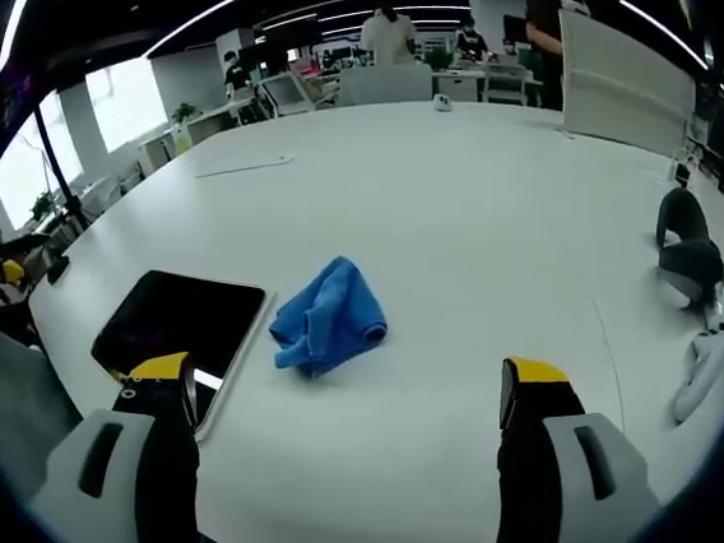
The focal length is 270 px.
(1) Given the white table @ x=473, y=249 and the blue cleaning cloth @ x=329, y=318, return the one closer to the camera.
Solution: the blue cleaning cloth
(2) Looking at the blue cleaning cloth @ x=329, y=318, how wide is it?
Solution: 0.086 metres
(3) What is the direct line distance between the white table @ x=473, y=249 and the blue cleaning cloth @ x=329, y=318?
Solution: 0.165 metres
